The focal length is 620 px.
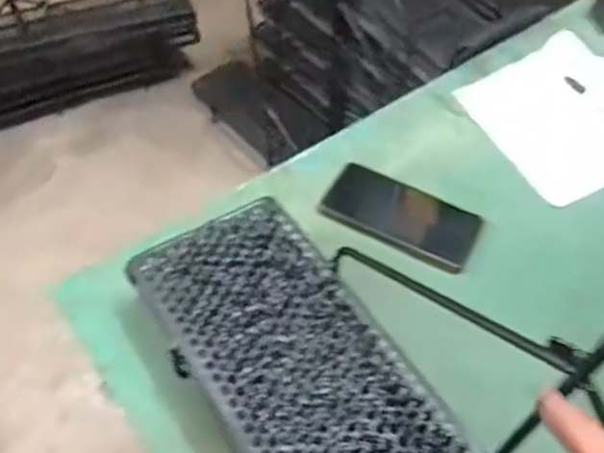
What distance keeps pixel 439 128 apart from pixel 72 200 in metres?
0.95

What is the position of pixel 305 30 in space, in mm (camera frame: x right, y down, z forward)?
(11, -450, 1490)

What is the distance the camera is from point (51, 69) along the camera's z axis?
1.63m

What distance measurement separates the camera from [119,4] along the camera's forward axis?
5.302 ft

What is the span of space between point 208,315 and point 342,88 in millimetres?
1076

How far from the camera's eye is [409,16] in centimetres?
118.3

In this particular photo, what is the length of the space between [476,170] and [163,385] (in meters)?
0.40

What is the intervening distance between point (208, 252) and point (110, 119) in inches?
43.54

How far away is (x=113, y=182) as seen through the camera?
1.43m

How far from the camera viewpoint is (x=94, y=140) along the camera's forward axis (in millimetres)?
1504

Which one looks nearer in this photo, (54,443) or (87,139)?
(54,443)

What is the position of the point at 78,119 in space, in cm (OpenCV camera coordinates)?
(-54.0, -25.5, 158.9)

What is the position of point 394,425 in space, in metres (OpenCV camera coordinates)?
(0.069, 0.147, 0.448)

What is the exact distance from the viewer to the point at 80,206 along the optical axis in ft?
4.62

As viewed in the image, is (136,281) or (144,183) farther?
(144,183)

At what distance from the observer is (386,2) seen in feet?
3.93

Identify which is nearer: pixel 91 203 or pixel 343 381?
pixel 343 381

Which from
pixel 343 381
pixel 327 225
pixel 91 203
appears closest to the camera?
pixel 343 381

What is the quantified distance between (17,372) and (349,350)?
3.093 ft

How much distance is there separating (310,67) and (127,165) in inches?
18.81

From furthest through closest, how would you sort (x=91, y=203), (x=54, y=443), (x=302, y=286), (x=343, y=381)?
(x=91, y=203) > (x=54, y=443) > (x=302, y=286) > (x=343, y=381)

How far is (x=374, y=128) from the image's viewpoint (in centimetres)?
72.3

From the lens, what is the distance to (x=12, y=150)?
1.65m
